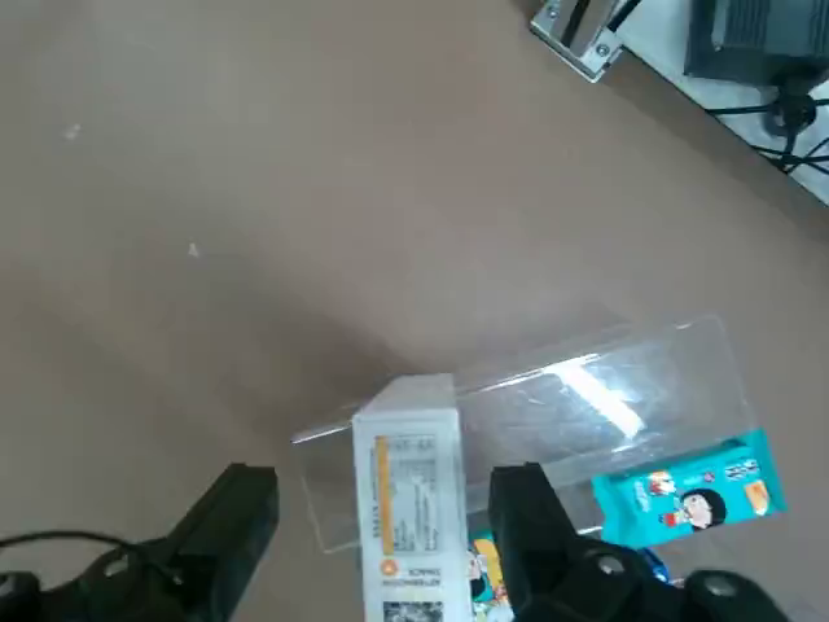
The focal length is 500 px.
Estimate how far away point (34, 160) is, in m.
0.50
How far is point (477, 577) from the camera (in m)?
0.34
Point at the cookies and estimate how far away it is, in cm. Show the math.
Position in the image: (407, 447)
Edge pixels: (358, 503), (464, 496)
Size in pixels = sqrt((464 - 358)**2 + (503 - 496)**2) = 106 px
Actual size ~ 3.6 cm
Distance = focal length * actual size / size in pixels = 500 * 3.6 / 106 = 17.0 cm
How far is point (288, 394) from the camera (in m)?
0.48
